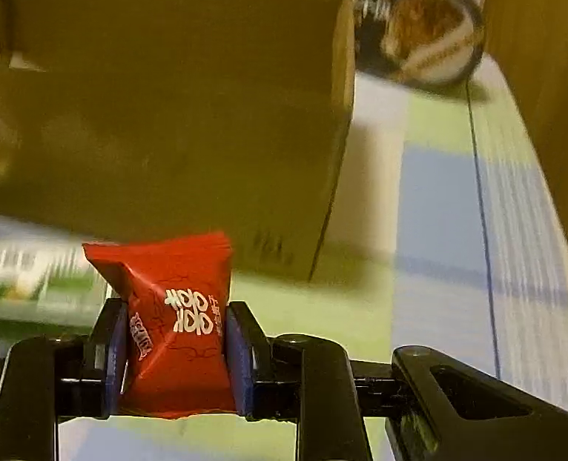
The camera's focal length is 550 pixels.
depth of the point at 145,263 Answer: approx. 142 millimeters
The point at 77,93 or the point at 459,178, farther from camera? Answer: the point at 459,178
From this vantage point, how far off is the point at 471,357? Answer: approx. 336 millimeters
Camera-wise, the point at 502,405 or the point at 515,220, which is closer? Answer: the point at 502,405
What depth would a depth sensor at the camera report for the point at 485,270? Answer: approx. 400 millimeters
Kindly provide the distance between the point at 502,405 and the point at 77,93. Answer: approx. 272 millimeters
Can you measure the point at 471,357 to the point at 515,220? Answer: approx. 166 millimeters
